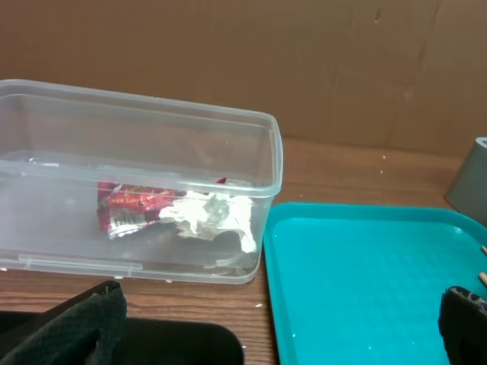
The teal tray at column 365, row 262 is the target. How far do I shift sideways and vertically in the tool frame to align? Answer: right: 3.5 in / down: 6.5 in
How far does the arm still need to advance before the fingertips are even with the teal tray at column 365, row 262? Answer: 8.5 in
